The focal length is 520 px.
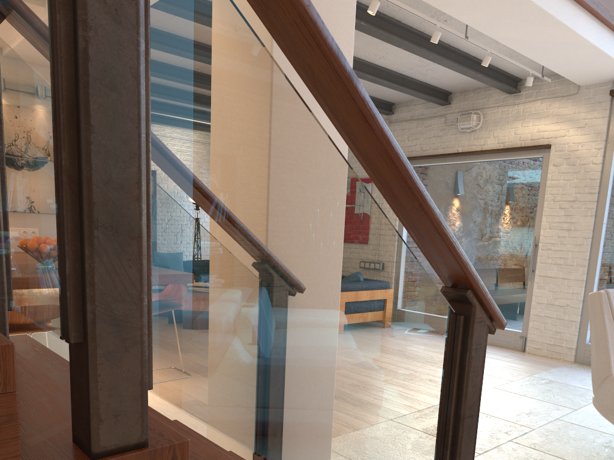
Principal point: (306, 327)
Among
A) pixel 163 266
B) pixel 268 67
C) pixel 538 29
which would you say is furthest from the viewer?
pixel 538 29

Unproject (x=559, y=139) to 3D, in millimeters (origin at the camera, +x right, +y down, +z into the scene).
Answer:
(2684, -2005, 5565)

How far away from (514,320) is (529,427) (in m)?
2.85

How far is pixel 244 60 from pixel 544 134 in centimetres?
575

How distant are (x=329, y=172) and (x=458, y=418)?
2.66 feet

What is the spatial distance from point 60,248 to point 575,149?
594cm

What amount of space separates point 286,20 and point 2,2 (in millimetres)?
453

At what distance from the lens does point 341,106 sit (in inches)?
40.6

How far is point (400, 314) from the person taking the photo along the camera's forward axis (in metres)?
1.26

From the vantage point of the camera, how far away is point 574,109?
5.43 metres

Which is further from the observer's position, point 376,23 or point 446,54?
point 446,54

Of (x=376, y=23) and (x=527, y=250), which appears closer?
(x=376, y=23)

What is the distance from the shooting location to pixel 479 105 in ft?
20.4

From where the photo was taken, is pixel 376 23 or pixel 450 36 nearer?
pixel 376 23

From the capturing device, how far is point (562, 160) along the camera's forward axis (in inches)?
219

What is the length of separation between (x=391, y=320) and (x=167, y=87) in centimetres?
70

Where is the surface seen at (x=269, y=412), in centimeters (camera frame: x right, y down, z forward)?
(-7, 17, 103)

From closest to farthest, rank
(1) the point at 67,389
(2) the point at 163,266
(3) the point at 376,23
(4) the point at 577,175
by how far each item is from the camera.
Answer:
(2) the point at 163,266 < (1) the point at 67,389 < (3) the point at 376,23 < (4) the point at 577,175

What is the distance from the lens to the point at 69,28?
2.21 ft

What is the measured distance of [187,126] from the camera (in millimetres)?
820

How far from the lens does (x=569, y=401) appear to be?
4.26 m

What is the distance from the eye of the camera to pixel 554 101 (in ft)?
18.3

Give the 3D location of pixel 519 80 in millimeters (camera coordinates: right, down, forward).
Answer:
(2352, -2734, 5784)
